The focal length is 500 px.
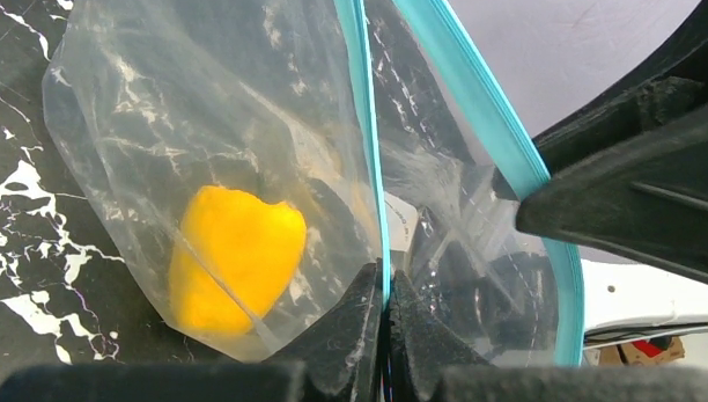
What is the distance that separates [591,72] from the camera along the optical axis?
60.1 cm

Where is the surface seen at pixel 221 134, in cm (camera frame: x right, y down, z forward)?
(-9.3, -4.7, 36.6)

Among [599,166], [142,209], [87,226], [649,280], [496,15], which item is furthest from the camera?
[496,15]

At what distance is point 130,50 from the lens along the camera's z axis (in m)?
0.329

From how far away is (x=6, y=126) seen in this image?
27.8 centimetres

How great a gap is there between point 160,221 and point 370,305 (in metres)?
0.252

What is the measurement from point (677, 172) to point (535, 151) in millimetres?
44

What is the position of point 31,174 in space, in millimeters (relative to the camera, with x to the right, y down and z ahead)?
(-173, -14, 282)

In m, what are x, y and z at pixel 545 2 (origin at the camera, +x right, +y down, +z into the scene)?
(0.230, -0.238, 0.590)

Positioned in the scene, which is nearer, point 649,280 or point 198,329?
point 198,329

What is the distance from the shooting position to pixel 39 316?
0.267 metres

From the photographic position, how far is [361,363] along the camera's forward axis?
87 millimetres

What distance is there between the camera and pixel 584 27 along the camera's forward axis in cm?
58.2

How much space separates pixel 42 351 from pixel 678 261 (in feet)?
0.962

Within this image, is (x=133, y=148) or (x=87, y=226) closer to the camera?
(x=87, y=226)

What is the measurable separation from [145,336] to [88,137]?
12.4 centimetres

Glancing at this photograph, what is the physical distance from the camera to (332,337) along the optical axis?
0.303 ft

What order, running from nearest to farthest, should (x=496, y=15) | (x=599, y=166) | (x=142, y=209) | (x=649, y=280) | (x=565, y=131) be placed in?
(x=599, y=166)
(x=565, y=131)
(x=142, y=209)
(x=649, y=280)
(x=496, y=15)

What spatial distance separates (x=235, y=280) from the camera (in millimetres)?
292

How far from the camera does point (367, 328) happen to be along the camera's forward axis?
0.100 meters

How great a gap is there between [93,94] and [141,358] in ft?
0.533

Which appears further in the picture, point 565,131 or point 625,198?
point 565,131

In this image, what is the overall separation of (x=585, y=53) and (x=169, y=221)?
51.7 cm
